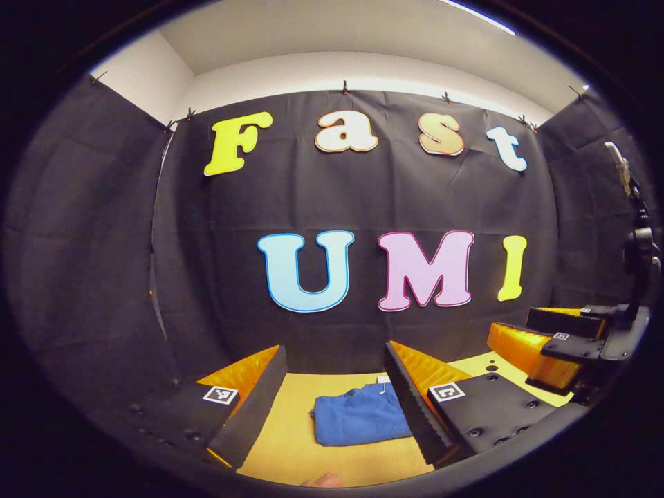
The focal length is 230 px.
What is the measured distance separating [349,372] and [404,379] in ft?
2.86

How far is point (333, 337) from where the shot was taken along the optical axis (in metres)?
0.78

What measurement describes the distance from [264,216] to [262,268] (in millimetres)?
212

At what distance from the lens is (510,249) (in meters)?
0.71

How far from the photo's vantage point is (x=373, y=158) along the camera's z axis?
73.4 cm

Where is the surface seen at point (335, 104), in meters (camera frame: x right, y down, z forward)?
(0.016, -0.681, 0.738)

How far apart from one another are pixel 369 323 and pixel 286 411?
47.0 cm

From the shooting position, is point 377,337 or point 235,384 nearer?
point 235,384

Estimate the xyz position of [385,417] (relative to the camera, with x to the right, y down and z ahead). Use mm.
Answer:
(142, 501, 408)

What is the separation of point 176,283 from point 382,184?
3.026 ft

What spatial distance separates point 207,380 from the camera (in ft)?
0.24

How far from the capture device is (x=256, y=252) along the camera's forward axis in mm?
765

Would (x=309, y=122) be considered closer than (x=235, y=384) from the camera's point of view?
No

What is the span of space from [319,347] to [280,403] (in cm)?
30.2

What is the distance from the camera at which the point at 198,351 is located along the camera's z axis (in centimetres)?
74.6

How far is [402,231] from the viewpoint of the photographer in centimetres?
73.5

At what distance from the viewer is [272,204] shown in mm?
759

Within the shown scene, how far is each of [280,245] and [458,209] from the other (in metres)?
0.67

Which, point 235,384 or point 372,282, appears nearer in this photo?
point 235,384

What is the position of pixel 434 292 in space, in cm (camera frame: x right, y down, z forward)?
(37.4, 18.1, 73.7)

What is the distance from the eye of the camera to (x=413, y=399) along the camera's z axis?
64 millimetres
